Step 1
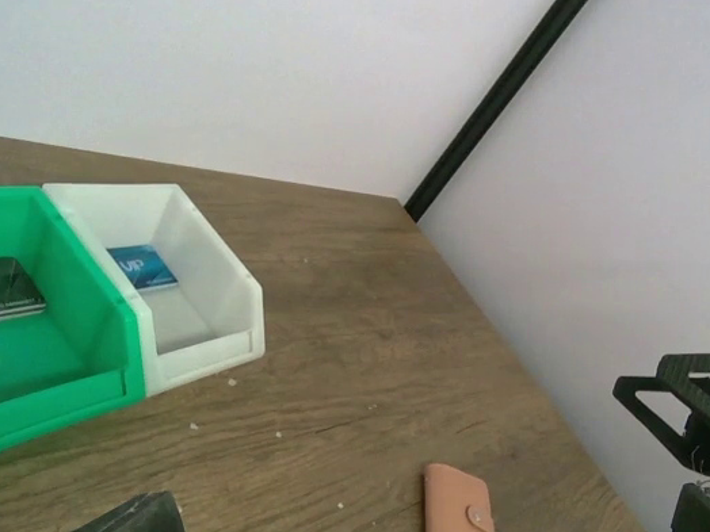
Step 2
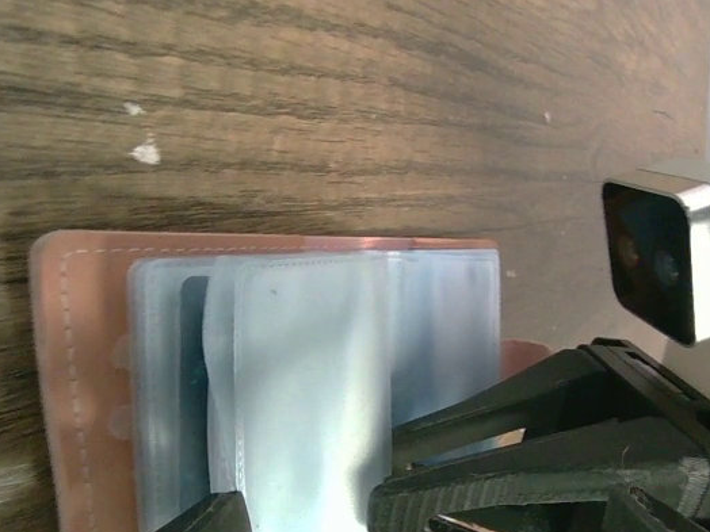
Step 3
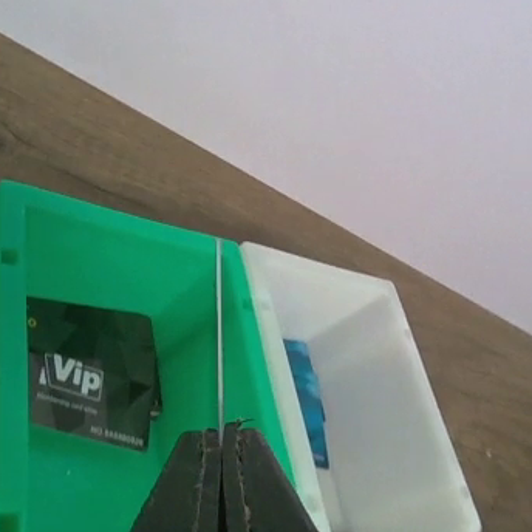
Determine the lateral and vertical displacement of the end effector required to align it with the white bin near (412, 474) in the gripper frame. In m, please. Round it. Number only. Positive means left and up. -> -0.10, -0.18
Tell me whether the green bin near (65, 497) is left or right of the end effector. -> left
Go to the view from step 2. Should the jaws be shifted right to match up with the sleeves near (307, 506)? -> no
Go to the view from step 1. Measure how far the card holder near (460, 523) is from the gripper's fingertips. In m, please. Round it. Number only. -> 0.45
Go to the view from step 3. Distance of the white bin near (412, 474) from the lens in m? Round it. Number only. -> 0.33
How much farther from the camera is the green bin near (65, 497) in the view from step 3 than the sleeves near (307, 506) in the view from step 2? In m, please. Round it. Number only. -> 0.14
